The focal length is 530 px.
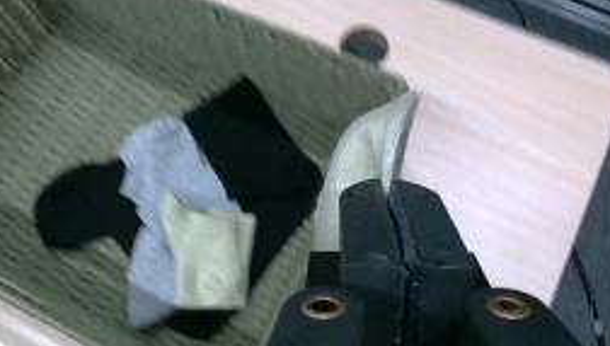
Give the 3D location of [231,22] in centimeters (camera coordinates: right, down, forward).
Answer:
(-5.7, -11.9, 42.5)

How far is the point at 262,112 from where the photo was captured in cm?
50.2

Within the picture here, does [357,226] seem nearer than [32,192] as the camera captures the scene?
Yes

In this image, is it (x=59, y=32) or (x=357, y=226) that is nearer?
(x=357, y=226)

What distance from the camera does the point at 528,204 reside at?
45.6cm

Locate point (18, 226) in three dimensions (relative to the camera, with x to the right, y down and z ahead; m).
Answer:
(-0.259, 0.049, 0.492)

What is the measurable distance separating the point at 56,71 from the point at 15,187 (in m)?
0.123

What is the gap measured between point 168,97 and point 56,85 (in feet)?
0.377

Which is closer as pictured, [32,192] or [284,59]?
[284,59]

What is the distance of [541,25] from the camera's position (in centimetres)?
120.9

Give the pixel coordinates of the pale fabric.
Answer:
(366, 148)

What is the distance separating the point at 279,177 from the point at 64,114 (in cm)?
22.5

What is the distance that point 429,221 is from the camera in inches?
3.68

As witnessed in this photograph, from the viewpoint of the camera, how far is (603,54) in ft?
3.835

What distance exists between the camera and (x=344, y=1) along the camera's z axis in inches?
21.47

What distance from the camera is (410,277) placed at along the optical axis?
0.264 feet

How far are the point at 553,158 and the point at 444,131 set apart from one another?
0.333 ft

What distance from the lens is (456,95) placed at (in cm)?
49.8
